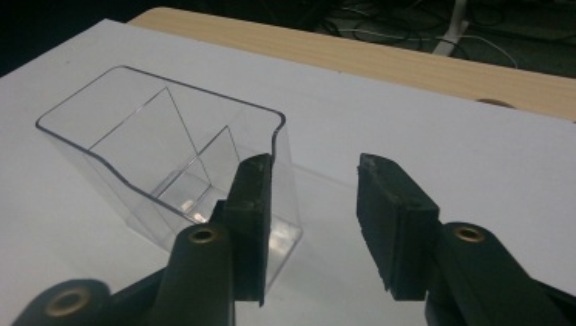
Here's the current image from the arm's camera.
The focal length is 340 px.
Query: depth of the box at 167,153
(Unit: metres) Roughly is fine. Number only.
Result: 0.23
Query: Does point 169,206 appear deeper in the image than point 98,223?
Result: No
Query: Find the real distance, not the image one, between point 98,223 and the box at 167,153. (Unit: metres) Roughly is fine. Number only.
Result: 0.09
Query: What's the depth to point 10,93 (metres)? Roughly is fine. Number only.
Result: 0.40
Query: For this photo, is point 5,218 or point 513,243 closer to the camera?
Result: point 513,243
